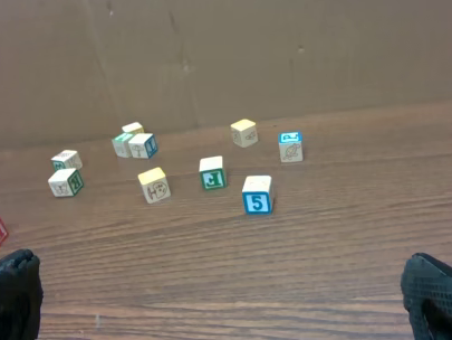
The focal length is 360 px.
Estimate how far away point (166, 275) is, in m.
0.345
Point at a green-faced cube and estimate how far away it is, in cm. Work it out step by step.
Pixel: (212, 172)
Opposite edges: (209, 158), (214, 188)
Size in the image = √((214 − 209)² + (188 − 158)²) = 30 px
Real size ≈ 3.8 cm
Depth = focal length × real size ÷ size in the image = 360 × 3.8 ÷ 30 = 45.6 cm
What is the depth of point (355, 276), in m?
0.304
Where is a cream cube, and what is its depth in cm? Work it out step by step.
Pixel: (152, 178)
Opposite edges: (149, 170), (159, 200)
Size in the image = √((159 − 149)² + (200 − 170)²) = 32 px
Real size ≈ 4.0 cm
Depth = focal length × real size ÷ size in the image = 360 × 4.0 ÷ 32 = 45.0 cm
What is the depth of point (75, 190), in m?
0.516
